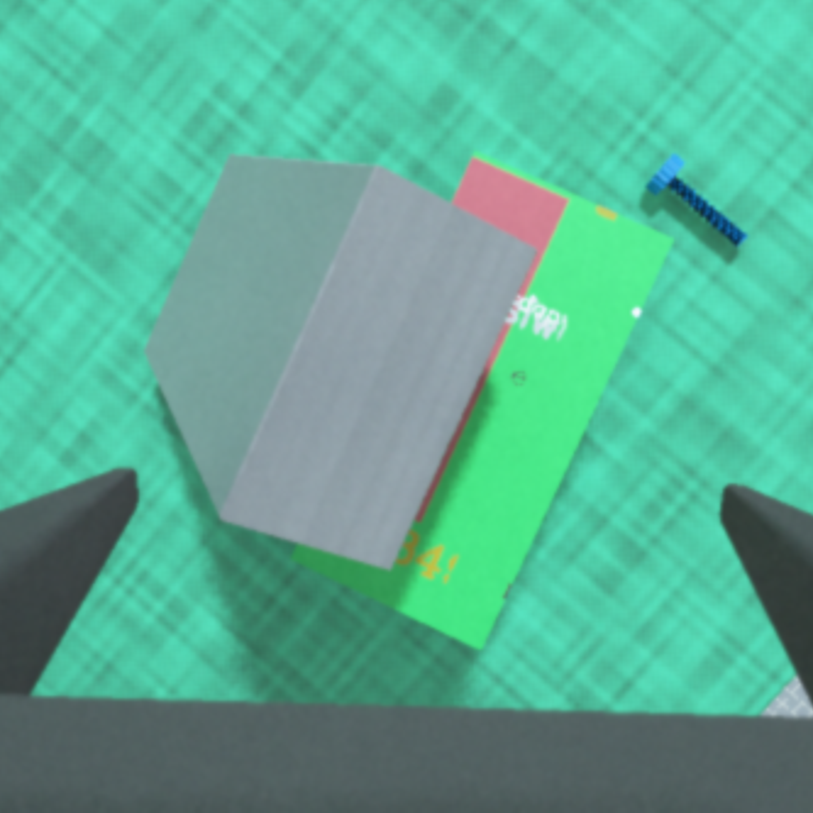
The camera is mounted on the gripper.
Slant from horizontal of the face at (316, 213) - 61 deg
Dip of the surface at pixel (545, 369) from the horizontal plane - 0 deg
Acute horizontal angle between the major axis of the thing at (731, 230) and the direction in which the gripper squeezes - 40 deg
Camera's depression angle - 83 deg
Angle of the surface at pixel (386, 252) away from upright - 61 deg
